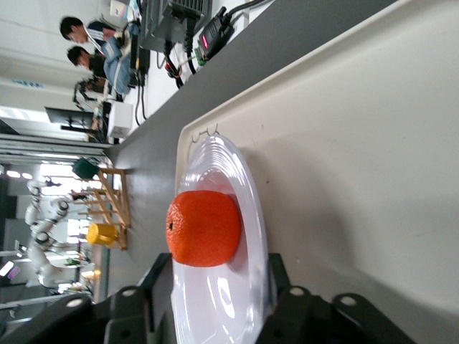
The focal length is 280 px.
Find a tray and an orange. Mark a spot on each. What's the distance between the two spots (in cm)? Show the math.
Tray: at (344, 143), depth ≈ 15.6 cm
Orange: at (204, 228), depth ≈ 21.4 cm
Difference in the image plane ≈ 10.3 cm
Depth difference = 21.4 - 15.6 = 5.8 cm
Total distance = √(difference in the image plane² + depth difference²) = √(10.3² + 5.8²) = 11.8 cm
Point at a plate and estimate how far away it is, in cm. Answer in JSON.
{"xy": [215, 154], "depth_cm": 22.6}
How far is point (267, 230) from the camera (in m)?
0.21
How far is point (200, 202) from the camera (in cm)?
22.2
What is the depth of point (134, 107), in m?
1.01
